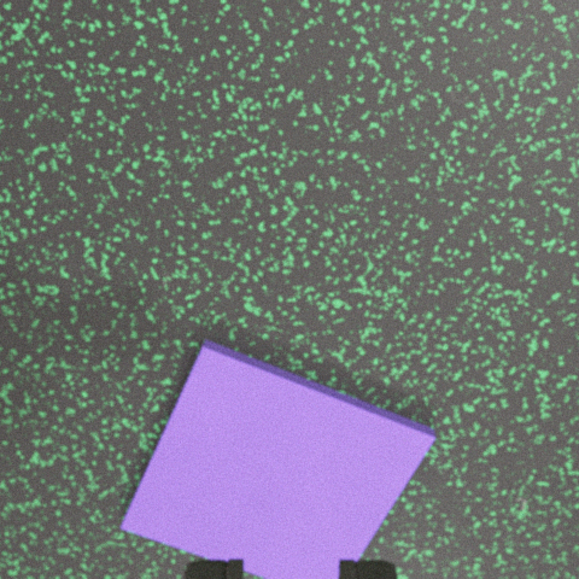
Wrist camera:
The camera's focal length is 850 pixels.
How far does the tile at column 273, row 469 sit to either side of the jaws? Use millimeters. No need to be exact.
left: 9 mm
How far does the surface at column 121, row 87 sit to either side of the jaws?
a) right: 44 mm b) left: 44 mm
b)
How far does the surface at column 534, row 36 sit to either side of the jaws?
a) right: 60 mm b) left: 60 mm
a)
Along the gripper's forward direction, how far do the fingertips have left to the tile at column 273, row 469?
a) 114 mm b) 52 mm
a)
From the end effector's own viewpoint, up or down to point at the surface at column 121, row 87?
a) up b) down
a)
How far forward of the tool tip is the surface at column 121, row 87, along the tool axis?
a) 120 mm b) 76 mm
a)
